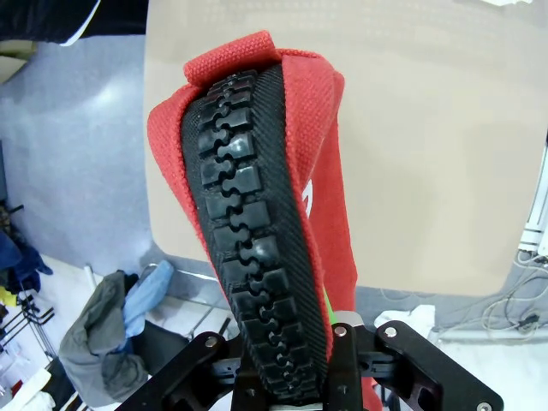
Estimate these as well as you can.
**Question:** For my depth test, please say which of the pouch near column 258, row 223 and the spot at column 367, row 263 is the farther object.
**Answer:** spot at column 367, row 263

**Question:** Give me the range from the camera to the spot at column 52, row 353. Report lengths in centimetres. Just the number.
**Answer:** 267.7

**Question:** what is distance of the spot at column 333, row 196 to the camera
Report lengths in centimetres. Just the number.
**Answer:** 15.3

